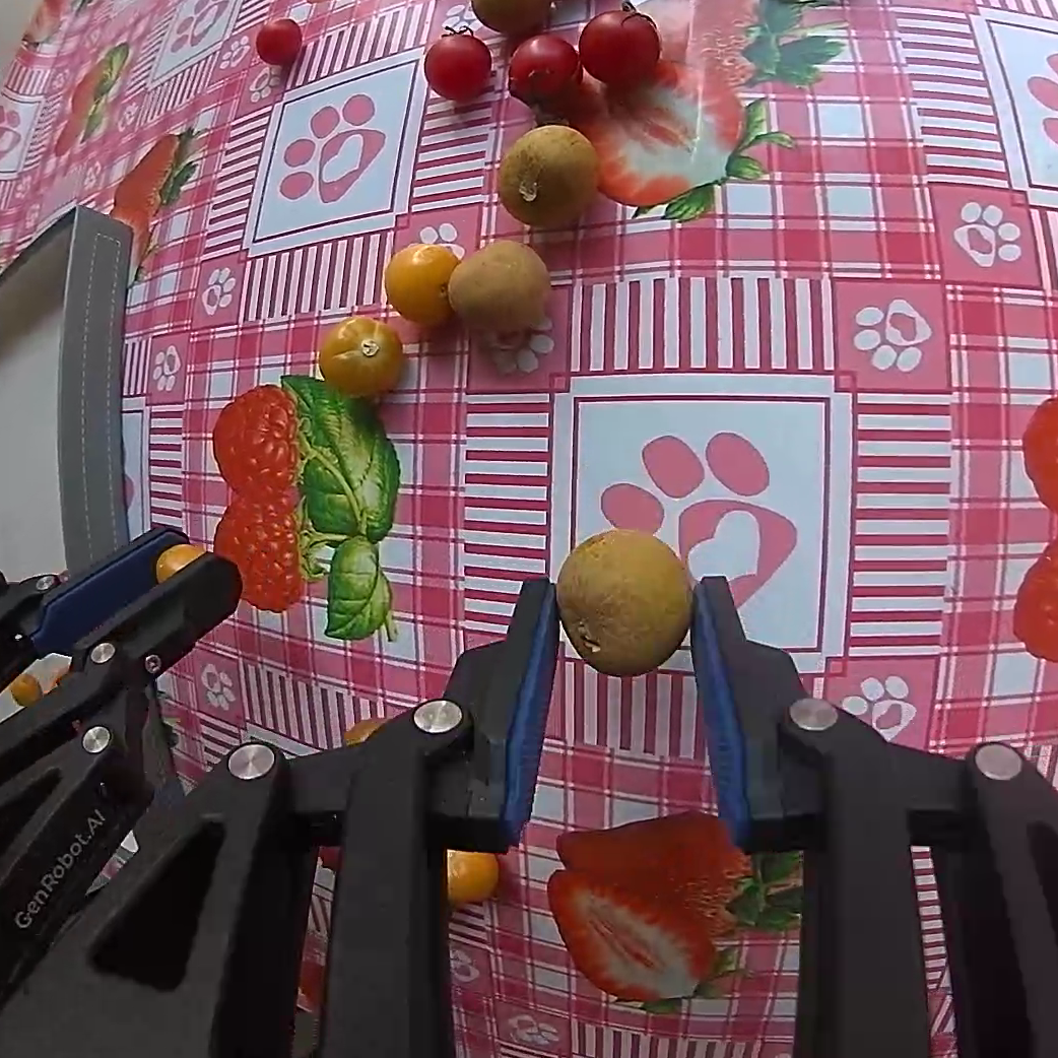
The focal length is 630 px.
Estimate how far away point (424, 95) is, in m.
0.18
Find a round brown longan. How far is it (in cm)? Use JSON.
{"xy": [624, 602], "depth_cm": 10.8}
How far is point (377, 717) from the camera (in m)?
0.16
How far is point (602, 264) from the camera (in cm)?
16.2
